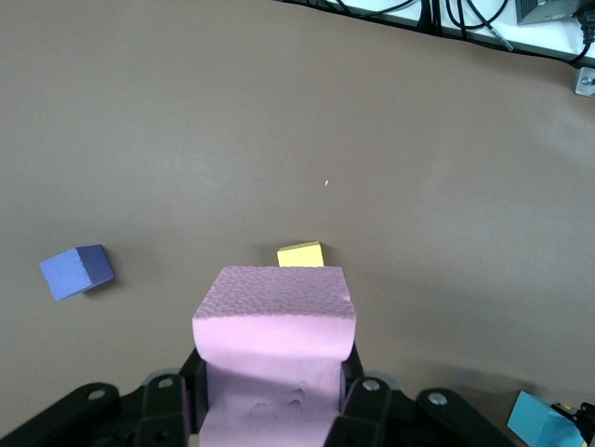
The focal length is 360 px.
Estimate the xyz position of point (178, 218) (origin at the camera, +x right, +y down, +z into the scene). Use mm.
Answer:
(-190, -14, 562)

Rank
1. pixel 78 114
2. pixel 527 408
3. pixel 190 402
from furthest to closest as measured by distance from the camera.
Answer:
pixel 78 114 > pixel 527 408 > pixel 190 402

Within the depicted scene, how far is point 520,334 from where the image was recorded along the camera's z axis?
55.4 cm

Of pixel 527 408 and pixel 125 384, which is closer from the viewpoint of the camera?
pixel 527 408

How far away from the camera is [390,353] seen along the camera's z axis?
1.835 ft

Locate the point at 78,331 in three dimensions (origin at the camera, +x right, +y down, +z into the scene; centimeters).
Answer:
(-35.4, 16.5, 57.1)

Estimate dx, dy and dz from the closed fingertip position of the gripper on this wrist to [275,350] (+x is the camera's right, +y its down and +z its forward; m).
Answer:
(0.001, -0.018, -0.034)

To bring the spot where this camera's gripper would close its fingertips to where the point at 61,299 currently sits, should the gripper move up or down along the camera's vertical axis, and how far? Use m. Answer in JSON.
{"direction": "down", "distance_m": 0.042}

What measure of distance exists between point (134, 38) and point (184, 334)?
0.47m

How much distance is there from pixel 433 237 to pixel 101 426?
0.52 meters

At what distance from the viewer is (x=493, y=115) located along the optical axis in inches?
21.54

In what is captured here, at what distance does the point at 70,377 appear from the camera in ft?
1.88

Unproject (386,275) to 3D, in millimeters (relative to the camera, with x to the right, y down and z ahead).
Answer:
(133, 74, 557)

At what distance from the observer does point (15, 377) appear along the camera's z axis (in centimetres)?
57.5

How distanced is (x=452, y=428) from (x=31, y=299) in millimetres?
673

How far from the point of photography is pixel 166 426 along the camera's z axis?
87 millimetres

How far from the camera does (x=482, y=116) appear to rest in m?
0.55

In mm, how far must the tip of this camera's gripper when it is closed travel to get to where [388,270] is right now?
418

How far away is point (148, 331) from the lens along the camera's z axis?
0.57 meters

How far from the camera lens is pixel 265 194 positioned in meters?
0.56

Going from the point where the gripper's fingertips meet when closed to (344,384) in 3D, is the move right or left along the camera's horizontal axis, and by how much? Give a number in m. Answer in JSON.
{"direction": "right", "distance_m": 0.026}

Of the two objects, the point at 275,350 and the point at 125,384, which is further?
the point at 125,384

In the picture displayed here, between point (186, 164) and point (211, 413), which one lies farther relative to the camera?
point (186, 164)

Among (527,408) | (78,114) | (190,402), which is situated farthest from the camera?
(78,114)

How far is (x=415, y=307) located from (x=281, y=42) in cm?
45.8

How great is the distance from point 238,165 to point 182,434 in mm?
499

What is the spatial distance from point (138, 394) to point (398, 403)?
83mm
